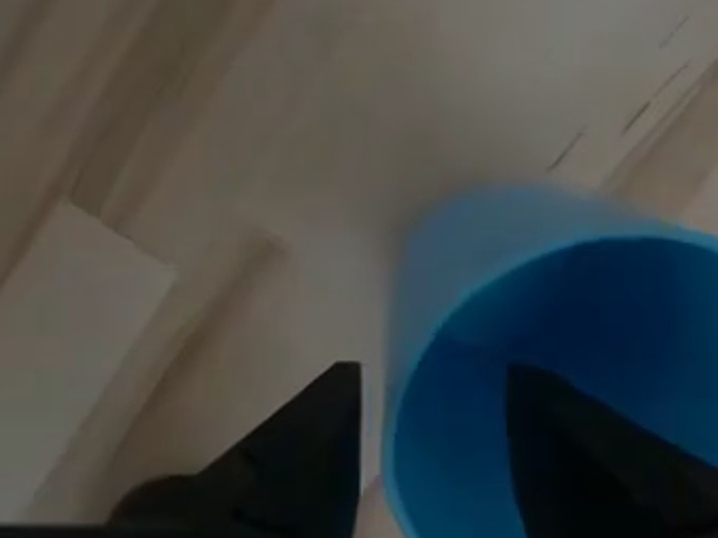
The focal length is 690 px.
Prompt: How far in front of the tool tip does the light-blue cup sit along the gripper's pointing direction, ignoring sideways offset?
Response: approximately 4.0 inches

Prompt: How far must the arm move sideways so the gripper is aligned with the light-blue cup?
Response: 1.7 inches right

